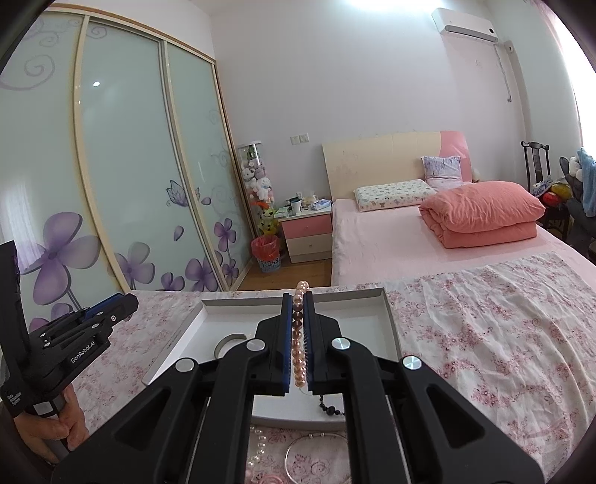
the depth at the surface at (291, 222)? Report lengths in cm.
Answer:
Around 199.6 cm.
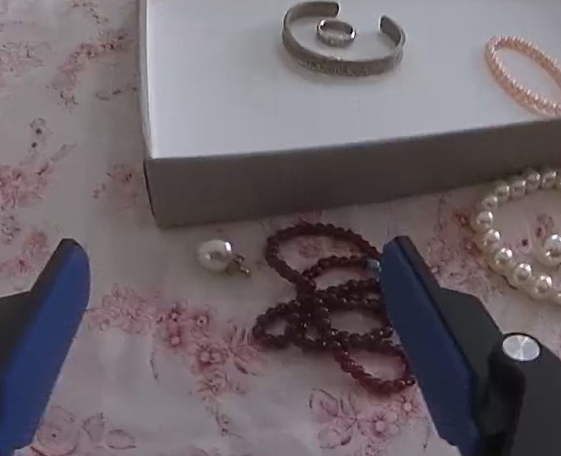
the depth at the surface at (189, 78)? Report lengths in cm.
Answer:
Around 23.9 cm.
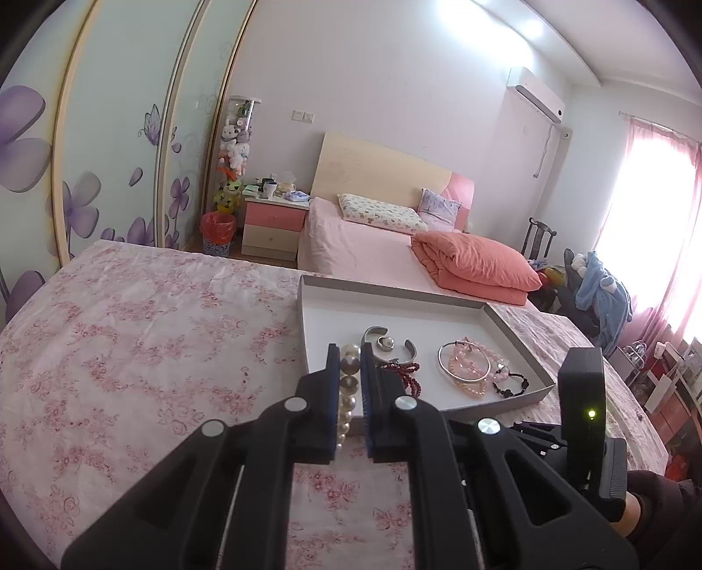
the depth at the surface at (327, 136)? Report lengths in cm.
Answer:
Around 186.5 cm.
